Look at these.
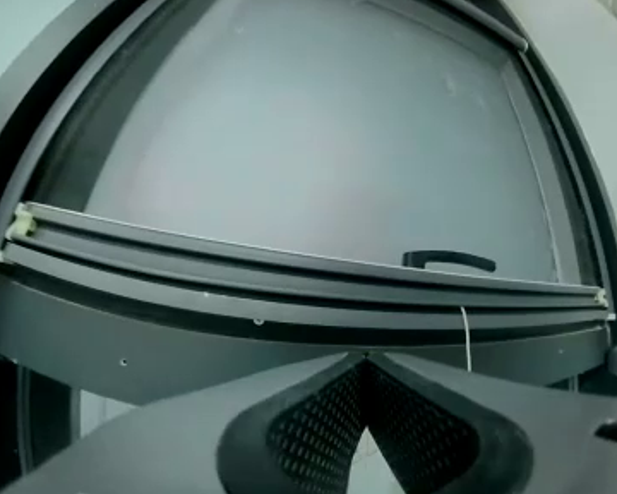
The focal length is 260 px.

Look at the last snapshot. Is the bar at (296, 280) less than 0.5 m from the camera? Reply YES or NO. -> YES
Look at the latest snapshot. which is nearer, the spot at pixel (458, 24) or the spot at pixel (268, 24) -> It looks like the spot at pixel (268, 24) is nearer.
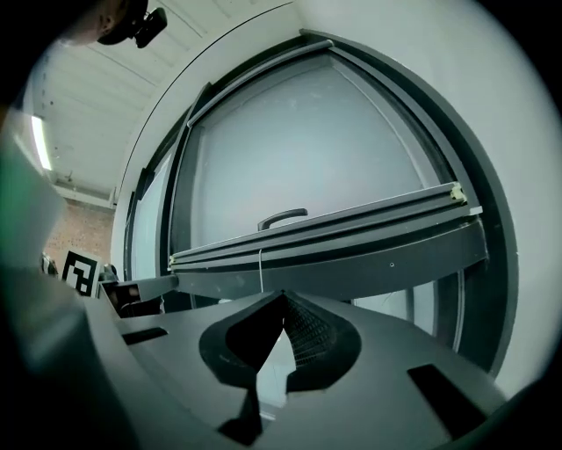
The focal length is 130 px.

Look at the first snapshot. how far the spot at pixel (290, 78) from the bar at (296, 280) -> Estimated: 0.330 m.
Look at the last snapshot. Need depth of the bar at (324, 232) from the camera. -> It's 0.202 m away.
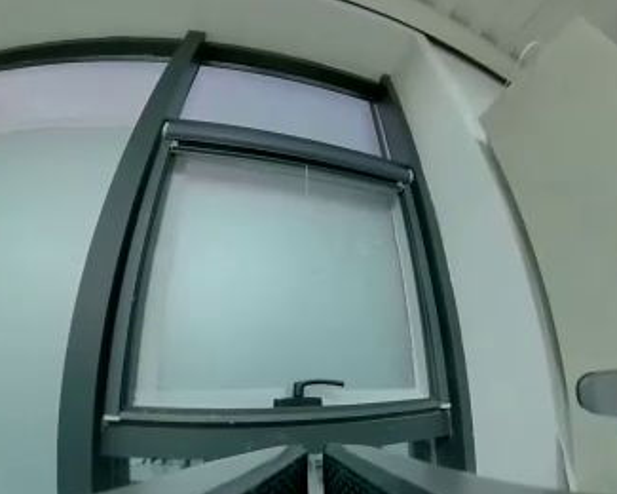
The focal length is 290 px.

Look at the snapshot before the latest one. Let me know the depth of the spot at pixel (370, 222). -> About 0.174 m.
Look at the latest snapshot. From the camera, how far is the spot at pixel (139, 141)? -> It's roughly 0.753 m from the lens.
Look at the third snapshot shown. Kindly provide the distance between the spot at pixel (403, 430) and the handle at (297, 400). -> Approximately 0.285 m.
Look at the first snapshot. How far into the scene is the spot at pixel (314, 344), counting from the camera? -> Close to 0.200 m.
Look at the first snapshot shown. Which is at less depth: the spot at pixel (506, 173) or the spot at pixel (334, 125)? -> Closer: the spot at pixel (334, 125)
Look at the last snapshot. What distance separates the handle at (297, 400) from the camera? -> Approximately 0.589 m.
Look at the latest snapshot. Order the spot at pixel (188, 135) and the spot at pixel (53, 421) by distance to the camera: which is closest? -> I'd say the spot at pixel (53, 421).
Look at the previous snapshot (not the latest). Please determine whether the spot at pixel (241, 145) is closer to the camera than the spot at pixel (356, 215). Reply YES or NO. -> NO
